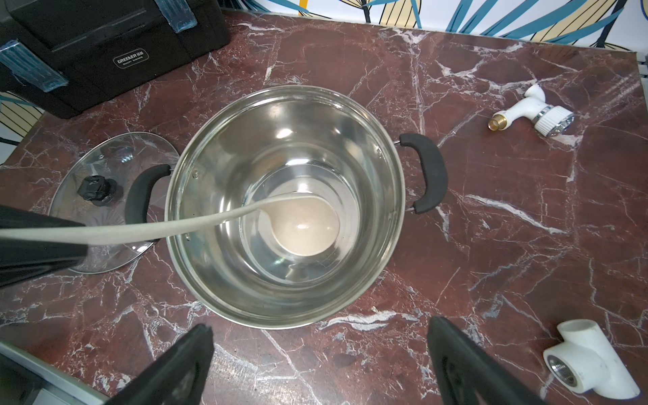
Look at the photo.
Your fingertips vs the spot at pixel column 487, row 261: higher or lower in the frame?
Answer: lower
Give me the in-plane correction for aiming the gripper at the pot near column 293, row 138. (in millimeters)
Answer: 39 millimetres left and 12 millimetres up
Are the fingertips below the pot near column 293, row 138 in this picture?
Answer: yes
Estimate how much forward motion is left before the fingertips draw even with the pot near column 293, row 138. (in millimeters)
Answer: 275 millimetres
